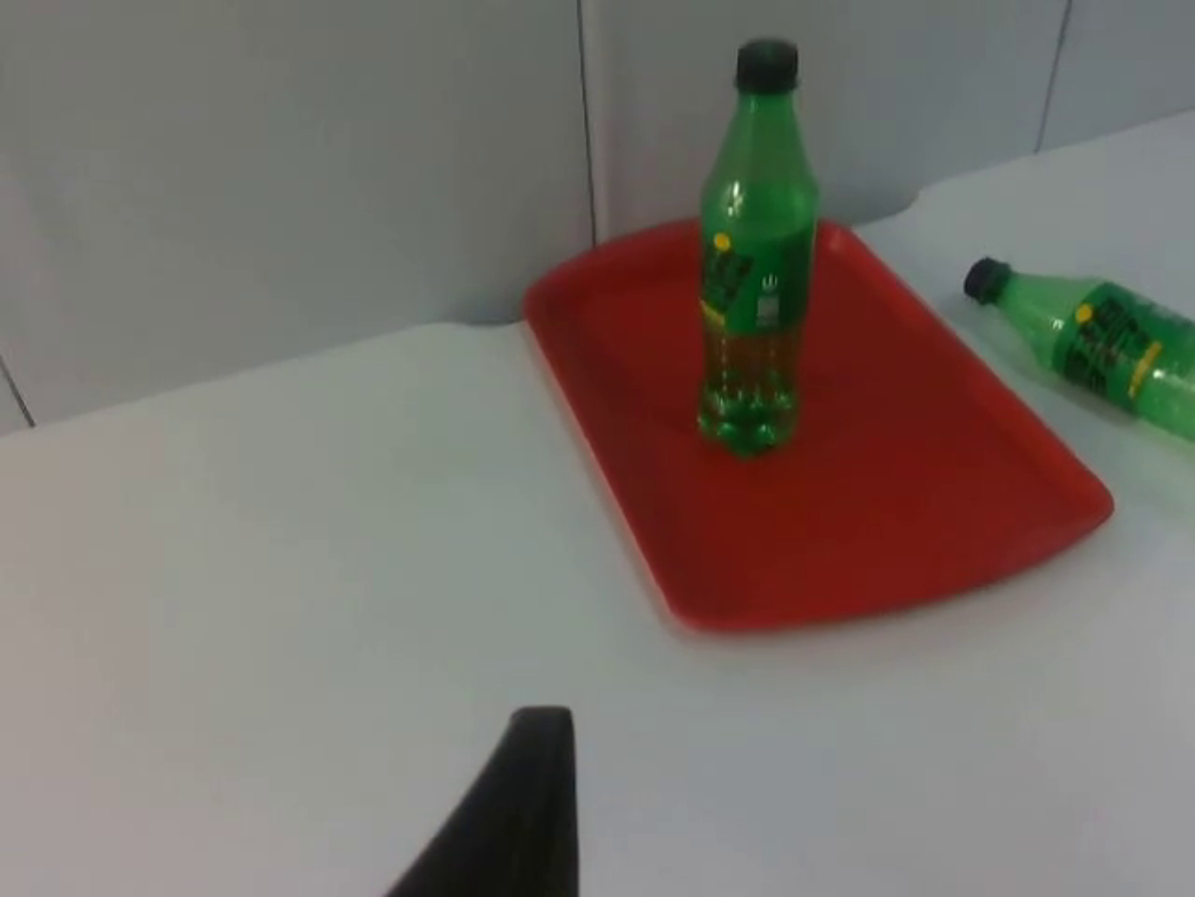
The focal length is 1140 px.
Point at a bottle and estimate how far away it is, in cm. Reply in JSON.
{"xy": [760, 187], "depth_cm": 57.2}
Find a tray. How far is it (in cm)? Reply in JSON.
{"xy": [919, 486], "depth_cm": 66.1}
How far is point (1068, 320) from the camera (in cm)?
70.2
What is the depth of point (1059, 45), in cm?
90.2
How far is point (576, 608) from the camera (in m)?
0.604
